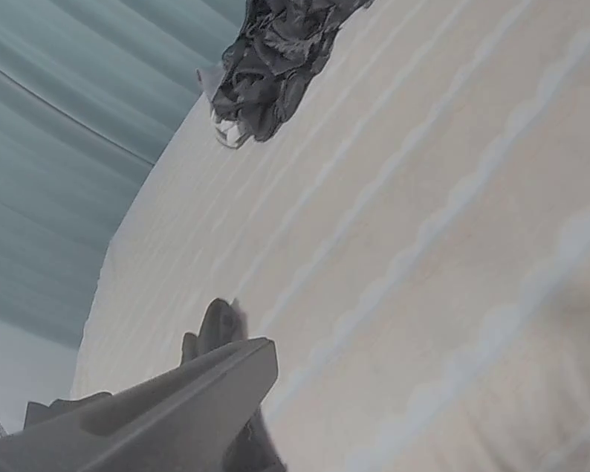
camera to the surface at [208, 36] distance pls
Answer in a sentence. From where the picture was taken, the surface at [208, 36] is about 159.7 centimeters away.
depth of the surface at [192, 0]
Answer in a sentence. In this image, the depth of the surface at [192, 0] is roughly 148.8 centimeters.
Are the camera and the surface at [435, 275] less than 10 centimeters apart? no
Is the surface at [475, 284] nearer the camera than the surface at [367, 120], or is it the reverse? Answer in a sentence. In the depth comparison of the surface at [475, 284] and the surface at [367, 120], the closer one is the surface at [475, 284].
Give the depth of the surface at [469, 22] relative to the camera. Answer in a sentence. The range from the camera to the surface at [469, 22] is 25.5 centimeters.
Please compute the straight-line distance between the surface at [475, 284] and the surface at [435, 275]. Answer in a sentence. The distance from the surface at [475, 284] to the surface at [435, 275] is 2.8 centimeters.
